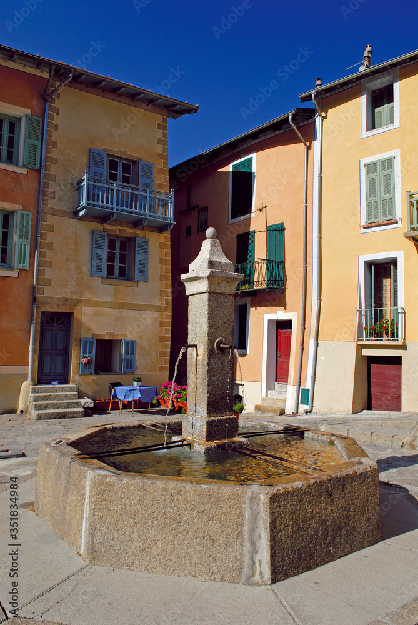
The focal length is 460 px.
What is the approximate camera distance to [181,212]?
825 inches

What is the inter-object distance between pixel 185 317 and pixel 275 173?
7.00 meters

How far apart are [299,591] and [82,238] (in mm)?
12712

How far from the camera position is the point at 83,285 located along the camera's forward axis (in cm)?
1433

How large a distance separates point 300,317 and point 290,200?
13.3ft

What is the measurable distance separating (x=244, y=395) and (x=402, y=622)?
13769 millimetres

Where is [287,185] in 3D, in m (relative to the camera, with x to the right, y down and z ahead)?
(2.72, -4.37, 15.93)

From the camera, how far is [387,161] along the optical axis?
43.8 feet

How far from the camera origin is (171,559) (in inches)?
142

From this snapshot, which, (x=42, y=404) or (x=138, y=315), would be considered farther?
(x=138, y=315)

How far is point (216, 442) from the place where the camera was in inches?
221

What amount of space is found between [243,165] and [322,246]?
5.26m

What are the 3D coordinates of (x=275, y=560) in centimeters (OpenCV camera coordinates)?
(51, 191, 355)

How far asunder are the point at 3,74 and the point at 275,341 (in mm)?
11947

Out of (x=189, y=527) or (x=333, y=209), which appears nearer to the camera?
(x=189, y=527)

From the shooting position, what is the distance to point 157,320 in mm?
15875

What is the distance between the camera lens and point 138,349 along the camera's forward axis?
1541 cm

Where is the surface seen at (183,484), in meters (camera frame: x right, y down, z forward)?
(-0.21, 1.38, 3.69)

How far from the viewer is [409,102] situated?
12.9 metres

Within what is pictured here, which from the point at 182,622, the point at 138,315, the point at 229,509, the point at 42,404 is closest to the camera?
the point at 182,622

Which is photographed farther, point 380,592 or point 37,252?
point 37,252

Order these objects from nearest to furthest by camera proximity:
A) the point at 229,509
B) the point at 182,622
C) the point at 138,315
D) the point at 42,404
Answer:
the point at 182,622 → the point at 229,509 → the point at 42,404 → the point at 138,315

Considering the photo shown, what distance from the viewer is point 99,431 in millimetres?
6359
